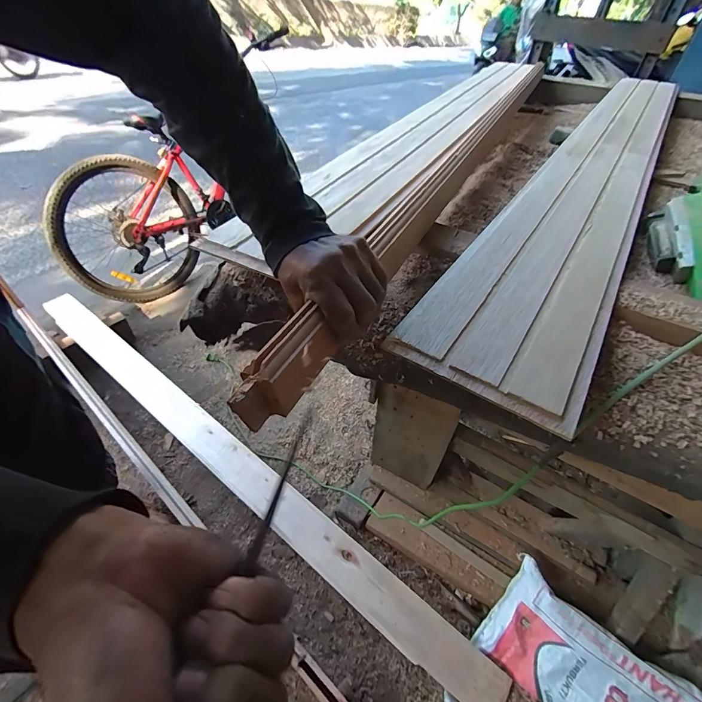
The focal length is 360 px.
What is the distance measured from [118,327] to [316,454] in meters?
0.976

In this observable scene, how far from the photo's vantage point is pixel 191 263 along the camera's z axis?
1.858 m

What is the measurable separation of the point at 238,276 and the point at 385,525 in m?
0.818

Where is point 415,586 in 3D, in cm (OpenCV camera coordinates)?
(17.1, 62.1, 93.9)

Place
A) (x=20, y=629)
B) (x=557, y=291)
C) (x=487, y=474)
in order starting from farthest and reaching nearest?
(x=487, y=474), (x=557, y=291), (x=20, y=629)

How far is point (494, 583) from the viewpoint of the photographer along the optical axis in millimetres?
905

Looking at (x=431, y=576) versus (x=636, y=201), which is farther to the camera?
(x=431, y=576)

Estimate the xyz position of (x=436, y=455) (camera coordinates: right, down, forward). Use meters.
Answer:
(0.213, 0.262, 0.892)

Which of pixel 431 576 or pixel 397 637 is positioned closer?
pixel 397 637

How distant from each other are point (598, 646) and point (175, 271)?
2046mm

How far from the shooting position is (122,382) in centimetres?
123.3

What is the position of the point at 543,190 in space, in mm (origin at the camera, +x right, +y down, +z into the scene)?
(336, -280, 623)

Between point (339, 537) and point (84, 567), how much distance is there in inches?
34.94

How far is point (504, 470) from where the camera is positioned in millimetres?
814

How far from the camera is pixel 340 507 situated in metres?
1.037

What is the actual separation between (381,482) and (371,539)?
0.155 meters

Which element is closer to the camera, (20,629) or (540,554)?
(20,629)

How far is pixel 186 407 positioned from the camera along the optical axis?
117.4cm

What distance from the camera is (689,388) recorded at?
382 millimetres

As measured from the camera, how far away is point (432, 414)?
81.0 centimetres

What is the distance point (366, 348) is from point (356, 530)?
2.518 feet

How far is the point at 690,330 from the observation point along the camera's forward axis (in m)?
0.412

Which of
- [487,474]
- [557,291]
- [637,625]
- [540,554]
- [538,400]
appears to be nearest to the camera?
[538,400]
